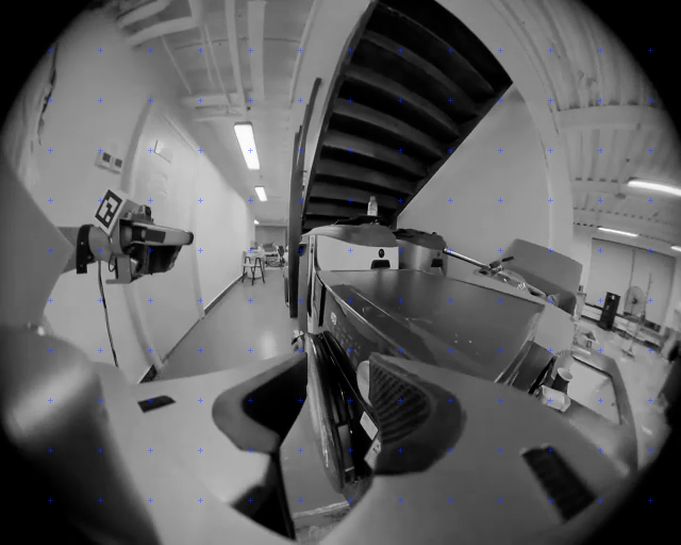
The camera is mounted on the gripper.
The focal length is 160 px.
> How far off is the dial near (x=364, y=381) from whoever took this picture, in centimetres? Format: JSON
{"answer_cm": 19}
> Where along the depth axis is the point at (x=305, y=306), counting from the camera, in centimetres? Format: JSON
{"answer_cm": 112}
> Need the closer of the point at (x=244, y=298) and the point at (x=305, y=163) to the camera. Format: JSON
{"answer": "point at (x=305, y=163)"}
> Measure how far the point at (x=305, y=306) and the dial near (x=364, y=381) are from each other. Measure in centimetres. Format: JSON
{"answer_cm": 97}
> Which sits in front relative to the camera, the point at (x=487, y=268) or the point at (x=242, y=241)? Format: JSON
{"answer": "point at (x=487, y=268)"}
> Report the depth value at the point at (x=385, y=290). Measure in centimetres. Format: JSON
{"answer_cm": 40}
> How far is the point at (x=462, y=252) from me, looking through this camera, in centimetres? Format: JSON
{"answer_cm": 129}
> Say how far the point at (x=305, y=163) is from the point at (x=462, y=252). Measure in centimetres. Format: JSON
{"answer_cm": 190}
